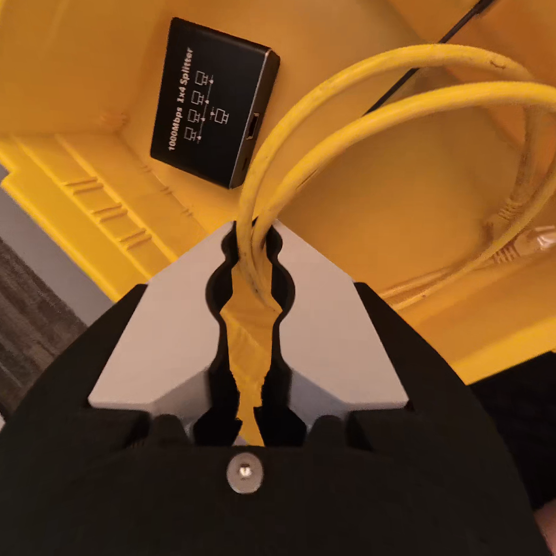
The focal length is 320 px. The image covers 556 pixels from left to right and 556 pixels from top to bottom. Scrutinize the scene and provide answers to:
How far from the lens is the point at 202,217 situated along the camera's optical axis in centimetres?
24.6

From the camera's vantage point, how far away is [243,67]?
0.169m

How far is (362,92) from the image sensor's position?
0.185 meters

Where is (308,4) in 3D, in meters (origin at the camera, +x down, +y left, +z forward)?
(-0.160, -0.016, 0.173)

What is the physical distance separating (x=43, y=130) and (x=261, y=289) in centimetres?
17.3

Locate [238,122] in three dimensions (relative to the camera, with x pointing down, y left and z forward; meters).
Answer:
(-0.095, 0.025, 0.183)

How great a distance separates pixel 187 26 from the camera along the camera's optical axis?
0.166 metres

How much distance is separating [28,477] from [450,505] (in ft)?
0.219

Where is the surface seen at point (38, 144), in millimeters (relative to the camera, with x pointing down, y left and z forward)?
(-83, 149, 178)

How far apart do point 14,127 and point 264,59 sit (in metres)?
0.148

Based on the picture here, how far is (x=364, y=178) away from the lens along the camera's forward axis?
0.680 ft

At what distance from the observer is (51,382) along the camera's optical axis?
0.220ft

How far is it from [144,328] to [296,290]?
42 mm

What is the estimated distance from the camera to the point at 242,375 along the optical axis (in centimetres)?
19.9

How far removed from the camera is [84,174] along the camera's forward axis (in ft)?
0.637

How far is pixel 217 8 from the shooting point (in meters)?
0.183

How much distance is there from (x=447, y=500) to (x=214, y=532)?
0.034 meters

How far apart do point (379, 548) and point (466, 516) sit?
14mm
